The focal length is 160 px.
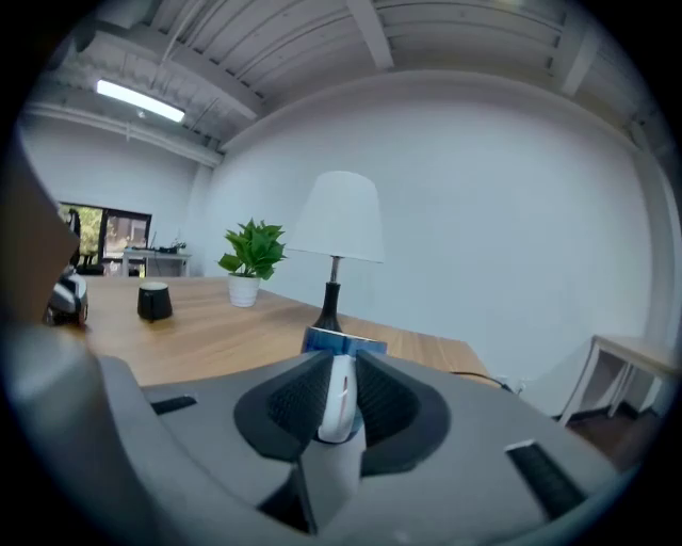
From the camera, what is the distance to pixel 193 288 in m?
0.508

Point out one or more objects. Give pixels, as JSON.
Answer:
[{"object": "blue cup", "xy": [343, 344]}]

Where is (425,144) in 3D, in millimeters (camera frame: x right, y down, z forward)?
(577, -861, 858)

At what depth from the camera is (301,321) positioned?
0.450 m

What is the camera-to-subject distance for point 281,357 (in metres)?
0.259

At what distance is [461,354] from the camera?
0.333m

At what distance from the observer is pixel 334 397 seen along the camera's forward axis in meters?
0.095

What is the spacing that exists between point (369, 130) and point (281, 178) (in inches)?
34.48

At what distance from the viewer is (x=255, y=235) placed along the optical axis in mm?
422

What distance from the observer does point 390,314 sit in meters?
0.945

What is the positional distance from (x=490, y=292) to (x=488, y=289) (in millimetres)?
24

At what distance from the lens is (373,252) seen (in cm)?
27.7

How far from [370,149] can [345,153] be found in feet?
0.643

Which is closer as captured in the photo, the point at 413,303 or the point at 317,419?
the point at 317,419

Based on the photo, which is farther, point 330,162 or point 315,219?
point 330,162

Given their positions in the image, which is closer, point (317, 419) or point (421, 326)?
point (317, 419)

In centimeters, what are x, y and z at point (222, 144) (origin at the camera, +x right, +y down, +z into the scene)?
(-201.8, -214.0, 193.1)

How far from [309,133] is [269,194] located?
707 mm
